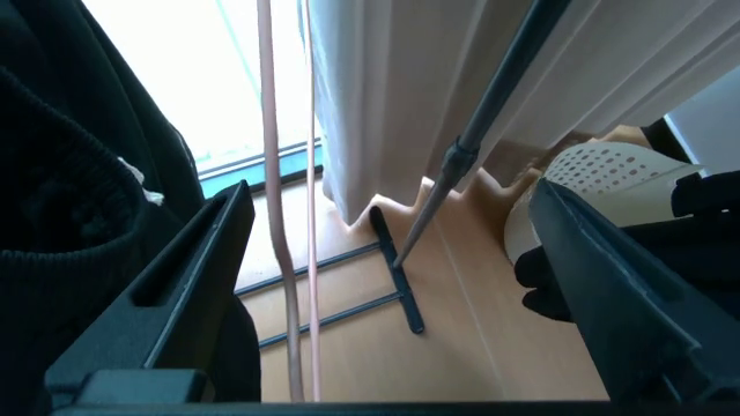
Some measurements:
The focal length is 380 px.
(1) Roughly how far is pixel (650, 95) from pixel (392, 348) in the actual scene?
Solution: 97.2 centimeters.
(2) Roughly how far is pixel (384, 194) from pixel (564, 54) in the actual scene?
Solution: 55.1 centimeters.
(3) Roughly how far is pixel (648, 143) from pixel (464, 306) in the actual scene?
Solution: 86.3 centimeters.
(4) Depth estimate for pixel (464, 306), please.
Solution: 113.0 centimeters.
(5) From this vantage point, how far off is pixel (564, 54)?
Solution: 73.0 centimeters.
(6) pixel (648, 143) vs pixel (392, 348), which is further away
Solution: Pixel (648, 143).
(7) What's farther from the viewpoint: pixel (384, 194) or pixel (411, 112)?
Solution: Pixel (384, 194).
(8) From the camera, how far is pixel (650, 95)?
Solution: 98.3 centimeters.
